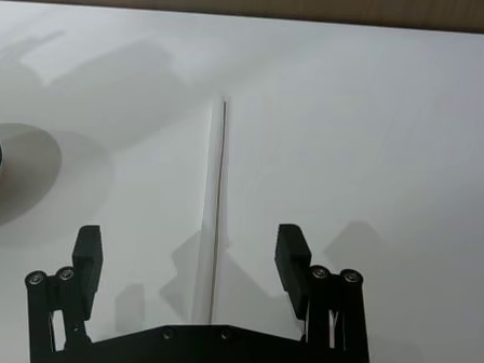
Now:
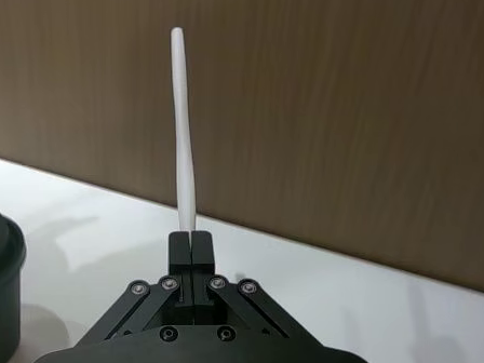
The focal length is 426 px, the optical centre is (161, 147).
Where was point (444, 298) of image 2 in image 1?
[457, 46]
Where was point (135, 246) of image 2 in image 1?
[113, 52]
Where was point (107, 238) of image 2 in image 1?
[79, 49]
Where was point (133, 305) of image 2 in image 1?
on the gripper
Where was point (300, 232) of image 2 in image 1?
[296, 7]
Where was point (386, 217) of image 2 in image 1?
out of view
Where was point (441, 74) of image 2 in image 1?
out of view
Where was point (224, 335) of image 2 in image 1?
on the gripper
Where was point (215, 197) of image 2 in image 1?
out of view
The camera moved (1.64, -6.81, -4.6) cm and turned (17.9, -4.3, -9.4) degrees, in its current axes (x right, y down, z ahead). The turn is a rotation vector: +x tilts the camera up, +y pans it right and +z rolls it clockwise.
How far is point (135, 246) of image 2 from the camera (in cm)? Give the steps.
In image 1: (113, 52)
Lens distortion: small
Corrected for the turn = (113, 52) rotated by (-17.9, 4.3, 9.4) degrees = (151, 183)
Shift in y = 183 - 246 = -63 px
Pixels from centre = 183 - 147 = 36 px
Depth = (focal length * move down - pixels from centre * move ahead) / shift = (426 * (-6.81) - 36 * (-4.6)) / (-63) = (-2901.06 - (-165.6)) / (-63) = -2735.46 / (-63) = 43.4 cm
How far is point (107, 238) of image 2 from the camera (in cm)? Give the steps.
In image 1: (79, 49)
Lens distortion: small
Corrected for the turn = (79, 49) rotated by (-17.9, 4.3, 9.4) degrees = (119, 175)
Shift in y = 175 - 238 = -63 px
Pixels from centre = 175 - 147 = 28 px
Depth = (focal length * move down - pixels from centre * move ahead) / shift = (426 * (-6.81) - 28 * (-4.6)) / (-63) = (-2901.06 - (-128.8)) / (-63) = -2772.26 / (-63) = 44.0 cm
